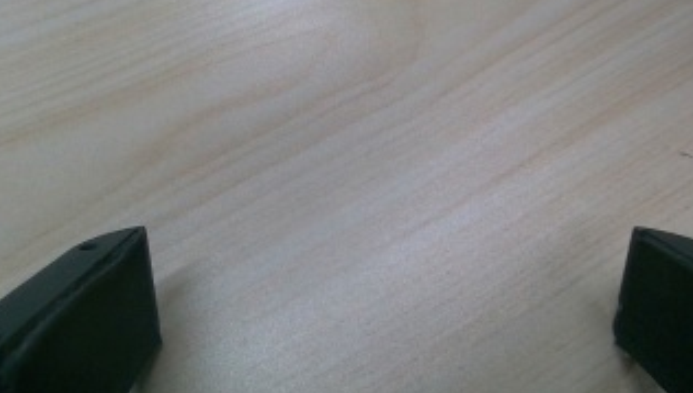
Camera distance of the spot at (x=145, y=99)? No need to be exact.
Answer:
0.12m
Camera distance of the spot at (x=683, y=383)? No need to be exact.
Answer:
0.07m
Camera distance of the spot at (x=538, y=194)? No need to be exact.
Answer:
0.11m
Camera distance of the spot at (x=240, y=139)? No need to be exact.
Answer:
0.12m
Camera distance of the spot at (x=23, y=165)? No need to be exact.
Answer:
0.11m
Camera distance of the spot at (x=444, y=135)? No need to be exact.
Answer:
0.12m
